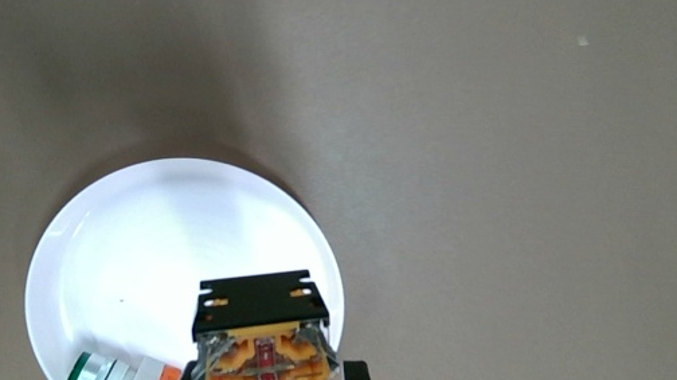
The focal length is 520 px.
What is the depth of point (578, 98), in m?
0.318
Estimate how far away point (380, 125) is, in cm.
31.1
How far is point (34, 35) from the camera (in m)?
0.284
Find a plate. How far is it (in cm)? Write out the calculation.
Pixel: (124, 257)
Endpoints: (29, 331), (318, 225)
Size in the image = √((318 - 29)² + (331 - 225)²) = 308 px
Physical size ≈ 18.0 cm
Distance from the camera = focal length × physical size / size in the image = 520 × 18.0 / 308 = 30.4 cm
